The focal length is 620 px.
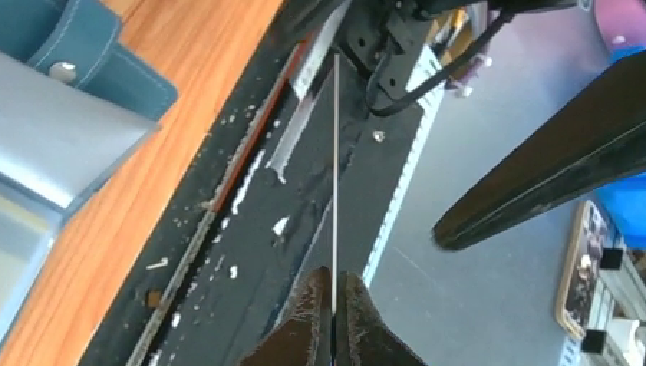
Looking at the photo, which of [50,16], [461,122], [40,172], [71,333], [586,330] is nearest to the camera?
[50,16]

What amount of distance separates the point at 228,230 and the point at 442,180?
215 millimetres

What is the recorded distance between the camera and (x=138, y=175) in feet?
1.012

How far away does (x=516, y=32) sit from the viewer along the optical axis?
59.8 cm

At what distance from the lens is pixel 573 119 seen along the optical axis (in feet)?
0.464

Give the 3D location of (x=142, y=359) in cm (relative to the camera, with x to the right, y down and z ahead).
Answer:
(-9.1, 8.9, 31.2)

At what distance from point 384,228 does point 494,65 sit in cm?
22.0

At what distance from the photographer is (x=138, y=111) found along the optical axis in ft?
0.864

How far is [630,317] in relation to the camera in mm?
789

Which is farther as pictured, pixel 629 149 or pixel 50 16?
pixel 50 16

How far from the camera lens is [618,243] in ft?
2.539

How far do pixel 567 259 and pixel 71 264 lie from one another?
0.551m

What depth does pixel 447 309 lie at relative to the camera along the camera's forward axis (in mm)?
501

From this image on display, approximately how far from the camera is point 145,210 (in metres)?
0.311

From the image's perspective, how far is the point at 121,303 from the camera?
0.304 m

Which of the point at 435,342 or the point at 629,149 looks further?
the point at 435,342

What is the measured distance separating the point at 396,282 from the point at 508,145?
208mm

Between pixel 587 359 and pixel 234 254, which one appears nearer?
pixel 234 254

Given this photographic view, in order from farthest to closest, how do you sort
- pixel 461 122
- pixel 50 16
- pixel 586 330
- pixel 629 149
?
pixel 586 330 > pixel 461 122 > pixel 50 16 > pixel 629 149

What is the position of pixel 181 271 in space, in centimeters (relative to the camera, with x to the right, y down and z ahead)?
(-7.5, 4.8, 33.2)

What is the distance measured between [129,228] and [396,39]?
23.8 centimetres

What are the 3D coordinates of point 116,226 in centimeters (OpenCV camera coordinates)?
(-9.9, 2.1, 30.0)

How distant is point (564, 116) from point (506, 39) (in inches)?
18.43
